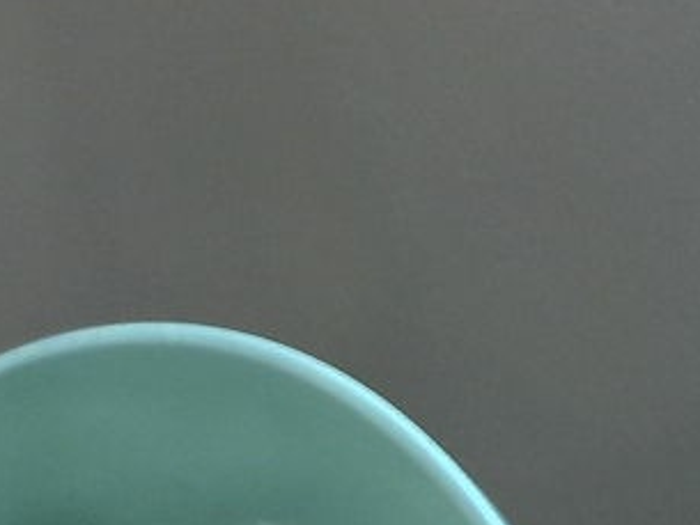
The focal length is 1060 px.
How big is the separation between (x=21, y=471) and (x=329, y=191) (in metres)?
0.093

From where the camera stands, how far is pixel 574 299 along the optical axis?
229mm

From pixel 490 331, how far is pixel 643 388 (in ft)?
0.118

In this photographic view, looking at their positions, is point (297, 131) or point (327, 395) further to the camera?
point (297, 131)

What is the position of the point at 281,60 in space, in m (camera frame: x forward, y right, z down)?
(0.267, -0.017, -0.050)

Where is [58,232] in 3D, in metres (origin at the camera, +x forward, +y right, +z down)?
(0.280, -0.072, -0.008)

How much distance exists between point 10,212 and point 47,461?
0.106m

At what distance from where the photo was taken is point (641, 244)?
0.739 ft

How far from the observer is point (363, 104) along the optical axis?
0.256 meters

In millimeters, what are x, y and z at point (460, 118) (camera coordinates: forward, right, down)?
(247, 26, -34)

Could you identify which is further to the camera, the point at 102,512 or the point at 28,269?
the point at 28,269

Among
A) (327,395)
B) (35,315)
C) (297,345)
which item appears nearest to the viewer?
(327,395)

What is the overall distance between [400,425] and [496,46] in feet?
0.311

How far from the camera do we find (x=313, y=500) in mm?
206

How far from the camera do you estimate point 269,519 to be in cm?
20.7

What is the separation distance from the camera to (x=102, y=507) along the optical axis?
0.667 ft

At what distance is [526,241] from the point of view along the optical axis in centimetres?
23.5

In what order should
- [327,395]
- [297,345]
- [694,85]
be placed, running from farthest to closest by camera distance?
[297,345], [694,85], [327,395]

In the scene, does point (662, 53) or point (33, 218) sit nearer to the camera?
point (662, 53)

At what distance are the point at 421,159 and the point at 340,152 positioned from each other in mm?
20

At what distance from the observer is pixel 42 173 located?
0.286m

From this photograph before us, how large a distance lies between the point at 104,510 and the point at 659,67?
146 mm

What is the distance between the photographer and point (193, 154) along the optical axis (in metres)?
0.271
